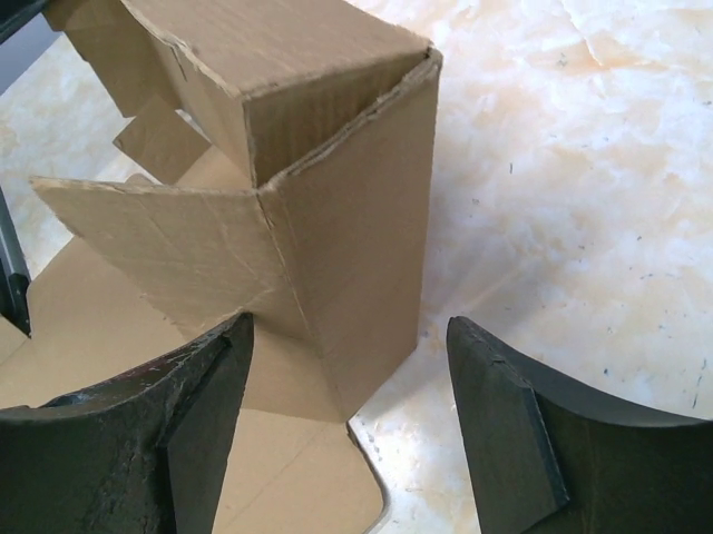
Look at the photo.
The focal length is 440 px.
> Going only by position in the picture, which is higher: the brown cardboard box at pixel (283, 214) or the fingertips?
the brown cardboard box at pixel (283, 214)
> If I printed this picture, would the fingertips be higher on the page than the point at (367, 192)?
no
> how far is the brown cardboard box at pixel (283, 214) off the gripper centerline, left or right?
left by 1.3cm
